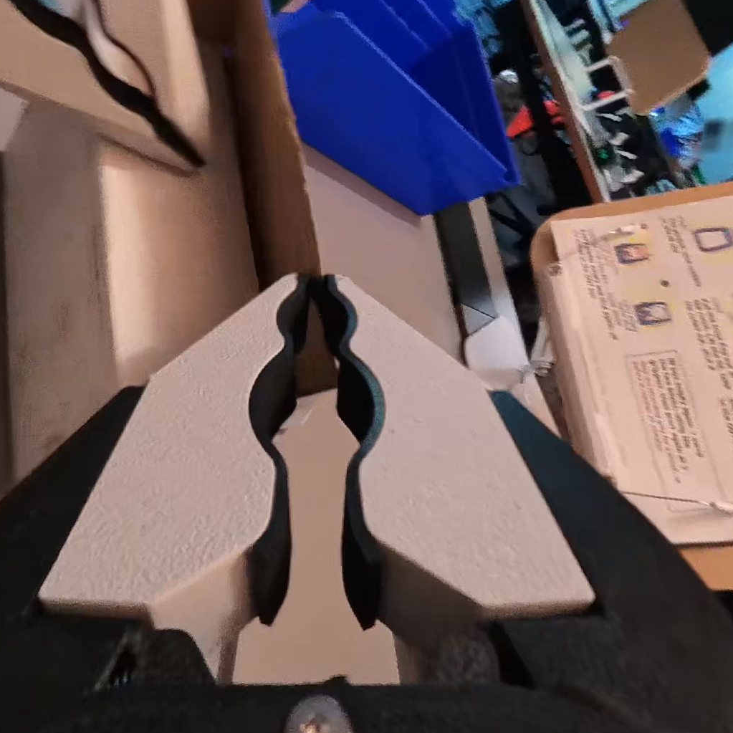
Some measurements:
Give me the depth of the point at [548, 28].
Approximately 83.5 in.
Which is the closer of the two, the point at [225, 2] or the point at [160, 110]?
The point at [160, 110], by the look of it.
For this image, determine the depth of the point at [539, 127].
Maybe 79.9 in.
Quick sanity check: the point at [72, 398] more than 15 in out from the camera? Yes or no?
No.
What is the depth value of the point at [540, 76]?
It's 83.4 in away.
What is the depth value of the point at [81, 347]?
I'd say 6.2 in.
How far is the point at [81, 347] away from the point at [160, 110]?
The distance is about 2.8 in.
